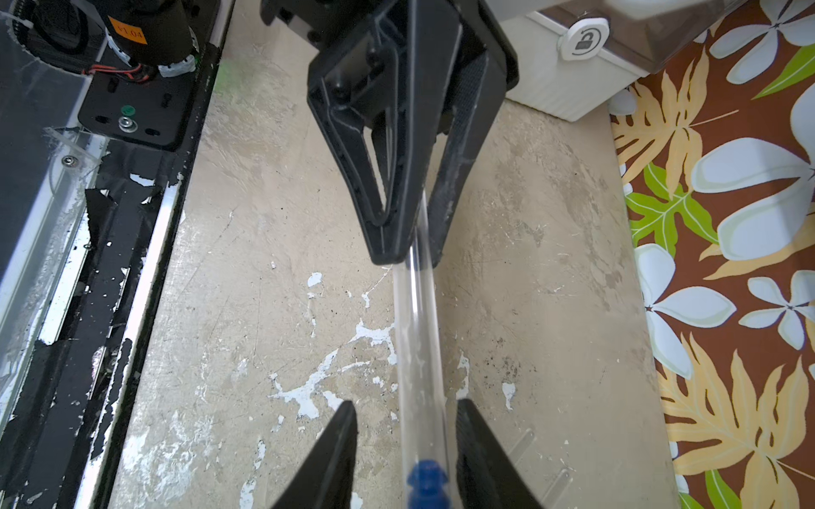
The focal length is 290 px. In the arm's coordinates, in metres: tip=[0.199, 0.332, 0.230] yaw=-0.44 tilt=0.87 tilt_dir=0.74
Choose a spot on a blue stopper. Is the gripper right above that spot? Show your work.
Blue stopper: pixel (425, 482)
Spot straight below the gripper: (407, 416)
Offset right in the picture ≈ 0.000 m
Offset up in the picture ≈ -0.013 m
Picture right, in the arm's axes = (cos(yaw), sin(yaw)) = (cos(-0.44), sin(-0.44)) = (0.905, -0.426)
Picture up, in the arm's axes = (-sin(yaw), cos(yaw)) = (0.426, 0.905)
Move = offset right × picture right + offset up × picture up = 0.000 × (0.905, -0.426) + (-0.013) × (0.426, 0.905) = (-0.006, -0.012) m
New position = tip + move = (0.199, 0.332) + (-0.006, -0.012) = (0.193, 0.320) m
Distance to move = √((-0.006)² + (-0.012)²) = 0.013 m
Lined up (within 0.02 m)? 0.013 < 0.02, so yes
